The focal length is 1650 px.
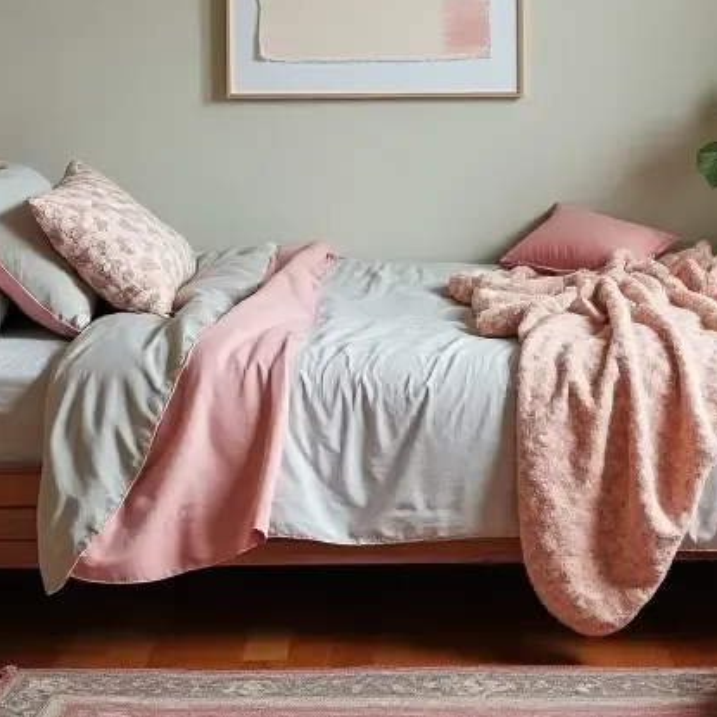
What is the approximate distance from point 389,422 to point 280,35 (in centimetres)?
139

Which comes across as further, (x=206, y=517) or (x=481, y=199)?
(x=481, y=199)

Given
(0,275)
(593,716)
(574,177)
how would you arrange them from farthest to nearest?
(574,177) → (0,275) → (593,716)

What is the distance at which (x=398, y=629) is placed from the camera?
3425 millimetres

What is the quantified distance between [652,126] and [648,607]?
1322 millimetres

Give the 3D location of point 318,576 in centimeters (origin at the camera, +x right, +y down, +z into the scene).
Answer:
(-9, 48, 379)

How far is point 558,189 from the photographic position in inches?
167

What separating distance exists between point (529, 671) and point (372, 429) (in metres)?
0.54

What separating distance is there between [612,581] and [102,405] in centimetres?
103

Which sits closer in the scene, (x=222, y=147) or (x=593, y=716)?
(x=593, y=716)

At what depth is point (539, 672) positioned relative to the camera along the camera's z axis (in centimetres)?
313

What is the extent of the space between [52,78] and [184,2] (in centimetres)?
39

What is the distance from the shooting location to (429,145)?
4234mm

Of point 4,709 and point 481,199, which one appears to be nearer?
point 4,709

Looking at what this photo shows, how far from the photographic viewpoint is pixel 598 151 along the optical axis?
4.20 m

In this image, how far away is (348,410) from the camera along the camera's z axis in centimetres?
321

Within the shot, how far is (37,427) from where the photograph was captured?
3.31 meters

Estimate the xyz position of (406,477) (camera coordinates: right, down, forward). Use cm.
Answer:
(9, 23, 320)

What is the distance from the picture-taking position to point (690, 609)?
3.47 m

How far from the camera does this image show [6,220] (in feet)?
11.5

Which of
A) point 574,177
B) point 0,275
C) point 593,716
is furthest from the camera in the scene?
point 574,177

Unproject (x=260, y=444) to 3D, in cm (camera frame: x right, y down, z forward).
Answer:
(-19, 16, 321)

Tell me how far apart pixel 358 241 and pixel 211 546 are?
50.5 inches
